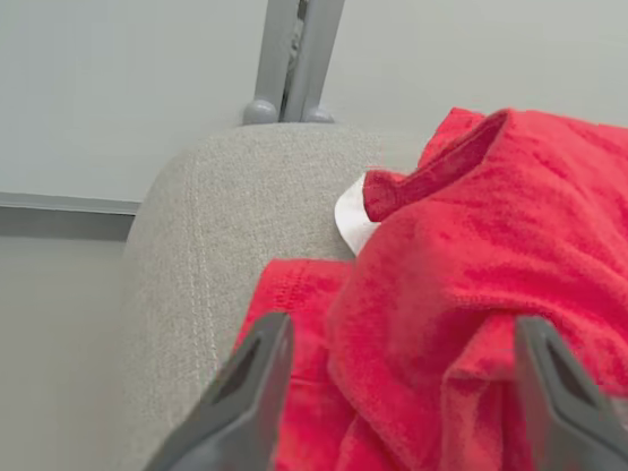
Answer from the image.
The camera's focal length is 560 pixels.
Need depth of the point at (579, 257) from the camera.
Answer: 13.5 cm
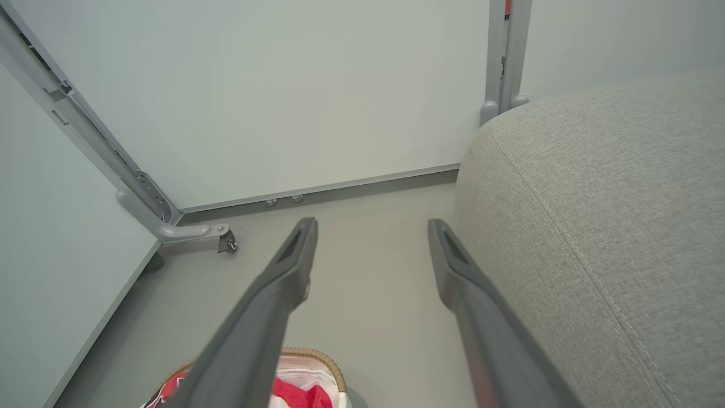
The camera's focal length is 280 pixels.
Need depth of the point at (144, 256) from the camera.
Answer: 77.8 cm
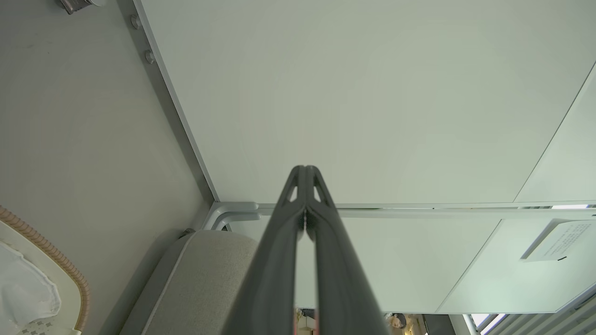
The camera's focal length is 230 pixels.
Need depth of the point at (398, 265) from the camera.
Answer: 104.3 cm
